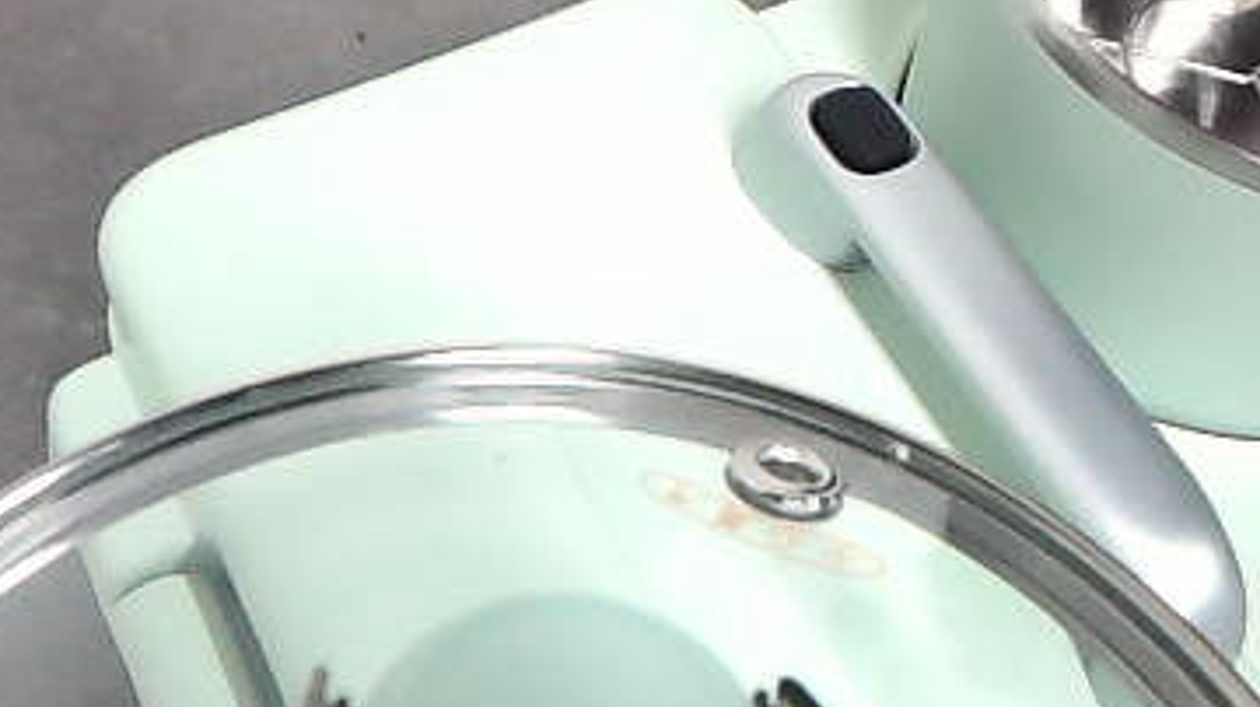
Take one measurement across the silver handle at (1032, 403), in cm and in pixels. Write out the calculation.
Physical size ≈ 13.6 cm
Edge pixels: (775, 92), (1236, 651)
Apparent size = sqrt((1236 - 775)^2 + (651 - 92)^2) = 725 px
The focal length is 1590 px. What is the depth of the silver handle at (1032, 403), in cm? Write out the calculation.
Distance = focal length * physical size / apparent size = 1590 * 13.6 / 725 = 29.8 cm
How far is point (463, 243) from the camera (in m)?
0.342
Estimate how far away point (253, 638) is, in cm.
32.1
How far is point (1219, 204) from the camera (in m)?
0.300
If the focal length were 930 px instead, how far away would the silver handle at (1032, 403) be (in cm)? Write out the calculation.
Distance = focal length * physical size / apparent size = 930 * 13.6 / 725 = 17.4 cm
